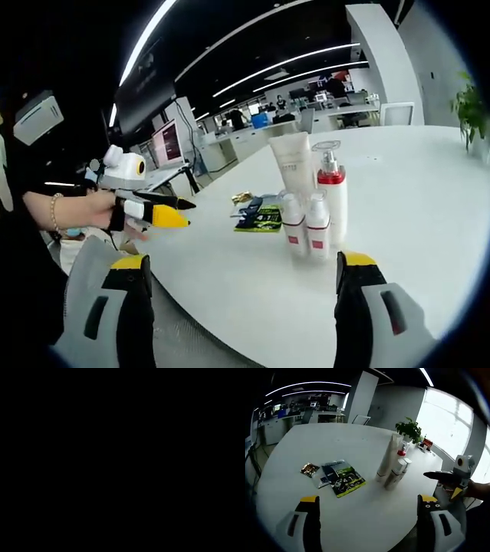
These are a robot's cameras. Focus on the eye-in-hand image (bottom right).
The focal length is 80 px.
the potted green plant near (x=410, y=429) camera range = 0.84m
range offset the spot at (x=390, y=454) behind the spot at (x=394, y=434) = 0.03m
the tall white tube near (x=387, y=458) depth (from camera) = 0.25m
viewer distance to the round white table near (x=370, y=521) = 0.17m
estimated depth of the spot at (x=325, y=407) = 2.67m
